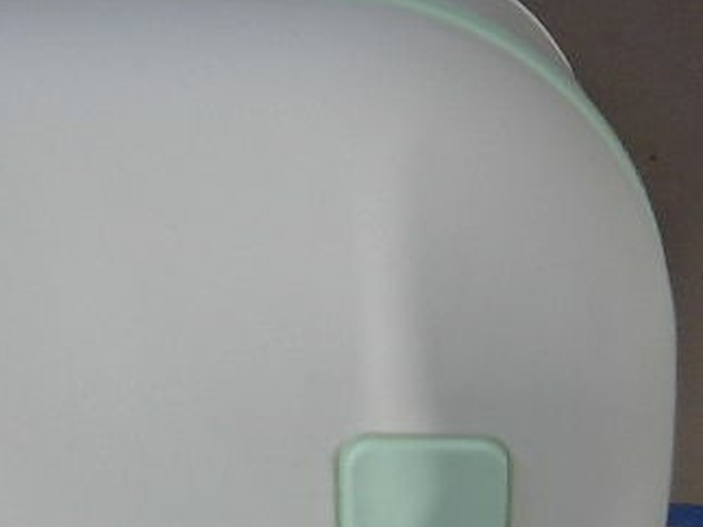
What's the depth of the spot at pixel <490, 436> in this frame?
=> 5.7 inches
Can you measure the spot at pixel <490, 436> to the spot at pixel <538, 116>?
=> 1.8 inches
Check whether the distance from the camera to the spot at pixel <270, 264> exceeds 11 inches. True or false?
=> False
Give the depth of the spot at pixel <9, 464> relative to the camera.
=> 6.2 inches
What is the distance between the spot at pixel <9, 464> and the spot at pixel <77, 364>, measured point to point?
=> 0.9 inches
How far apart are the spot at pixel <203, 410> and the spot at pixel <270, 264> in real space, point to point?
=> 1.0 inches
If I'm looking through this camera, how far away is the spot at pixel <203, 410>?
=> 5.8 inches
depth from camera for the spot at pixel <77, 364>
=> 5.9 inches
